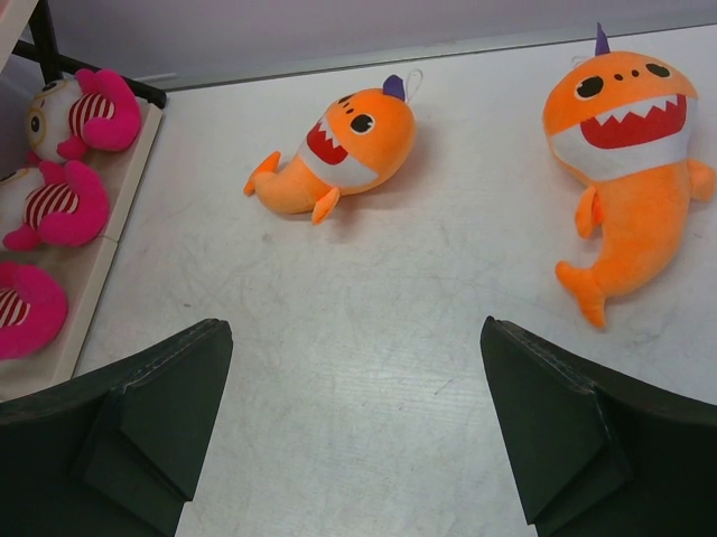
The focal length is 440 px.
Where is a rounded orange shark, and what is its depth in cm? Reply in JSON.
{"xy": [618, 116], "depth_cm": 34.9}
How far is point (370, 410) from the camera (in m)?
0.420
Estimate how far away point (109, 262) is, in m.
0.606
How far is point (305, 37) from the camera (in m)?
0.628
